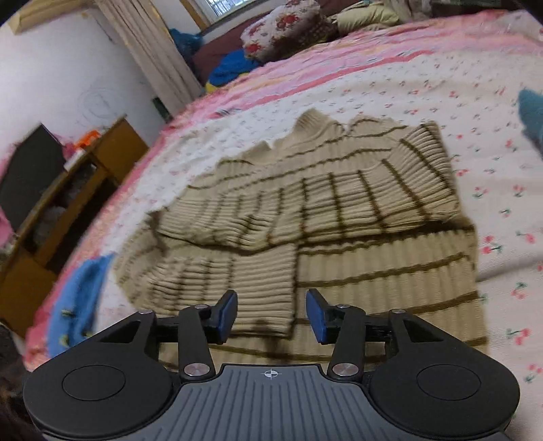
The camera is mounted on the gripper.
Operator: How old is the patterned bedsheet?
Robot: The photo can't show how old the bedsheet is.
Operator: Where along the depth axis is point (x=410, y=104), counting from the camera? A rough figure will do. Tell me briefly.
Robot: 0.29 m.
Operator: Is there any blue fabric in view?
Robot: Yes, there is some blue fabric in view.
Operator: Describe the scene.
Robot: A partly folded tan cloth with darker patterned bands lies on a bed with a pale sheet printed with pink and purple flowers. More fabrics and what look like cushions are at the far end, and a dark item with brown edges is on the left. Black gripper fingers reach in from the bottom of the view.
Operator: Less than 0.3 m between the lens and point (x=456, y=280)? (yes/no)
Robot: yes
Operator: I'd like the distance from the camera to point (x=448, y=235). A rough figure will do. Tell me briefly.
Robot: Estimated at 0.14 m.
